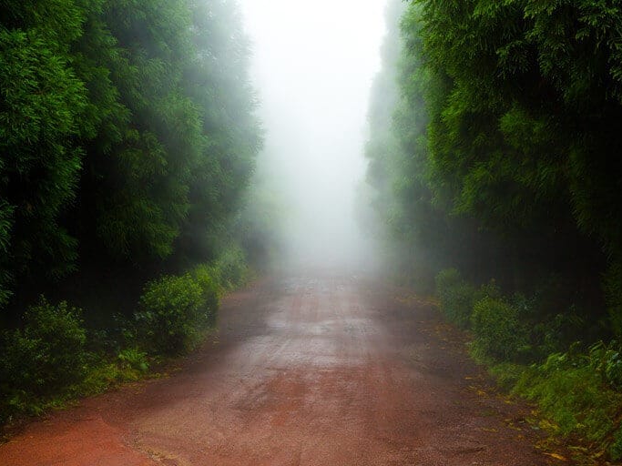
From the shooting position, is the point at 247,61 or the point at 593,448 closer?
the point at 593,448

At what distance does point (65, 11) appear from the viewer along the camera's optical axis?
5.74 metres

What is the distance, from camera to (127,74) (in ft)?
27.1

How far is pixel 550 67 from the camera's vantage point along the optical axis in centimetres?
384

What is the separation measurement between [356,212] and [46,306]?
41546 mm

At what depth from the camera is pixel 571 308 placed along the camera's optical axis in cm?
826

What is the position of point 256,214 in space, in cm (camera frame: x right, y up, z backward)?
(-336, 115, -2834)

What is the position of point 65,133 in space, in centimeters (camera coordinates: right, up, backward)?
(-285, 116, -535)

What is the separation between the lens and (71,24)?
5.86 meters

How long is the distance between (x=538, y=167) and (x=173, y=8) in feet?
24.6

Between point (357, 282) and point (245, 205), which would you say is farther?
point (357, 282)

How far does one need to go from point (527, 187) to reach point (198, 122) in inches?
264

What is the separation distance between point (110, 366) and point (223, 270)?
12945 mm

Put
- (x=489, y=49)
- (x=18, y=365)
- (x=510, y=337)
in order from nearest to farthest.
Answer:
(x=489, y=49)
(x=18, y=365)
(x=510, y=337)

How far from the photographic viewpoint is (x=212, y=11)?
521 inches

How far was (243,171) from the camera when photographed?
14148 millimetres

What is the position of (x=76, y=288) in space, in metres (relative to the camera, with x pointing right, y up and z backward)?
(-4.25, -1.02, -8.38)

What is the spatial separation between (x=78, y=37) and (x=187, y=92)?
4.95 metres

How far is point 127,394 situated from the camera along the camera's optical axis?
7.24 meters

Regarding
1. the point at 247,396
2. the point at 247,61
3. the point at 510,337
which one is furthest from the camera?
the point at 247,61

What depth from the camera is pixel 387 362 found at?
936 centimetres

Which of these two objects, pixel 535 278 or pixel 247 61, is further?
pixel 247 61

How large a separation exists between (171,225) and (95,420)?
4819 mm
